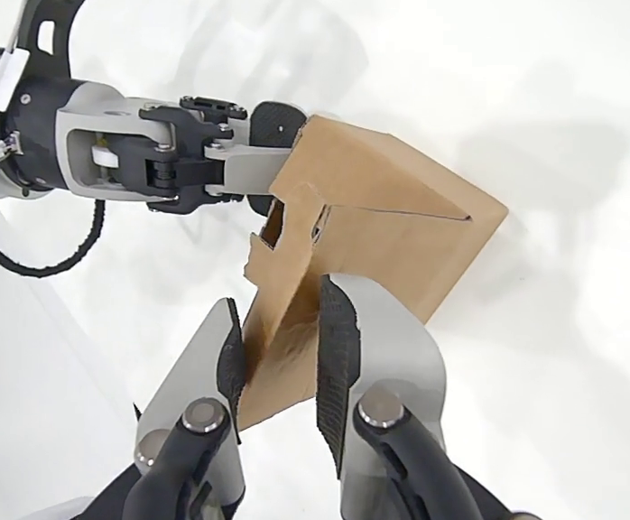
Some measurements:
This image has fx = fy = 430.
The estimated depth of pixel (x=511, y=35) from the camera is 21.2cm.
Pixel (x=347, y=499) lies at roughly 8.4cm from the camera.
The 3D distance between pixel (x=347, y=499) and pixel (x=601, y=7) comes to 22.6cm.
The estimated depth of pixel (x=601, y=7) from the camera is 19.0cm.
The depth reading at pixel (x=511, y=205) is 22.1cm.
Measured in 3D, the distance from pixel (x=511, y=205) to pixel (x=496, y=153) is 2.7cm.
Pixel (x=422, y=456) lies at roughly 7.2cm from the camera.
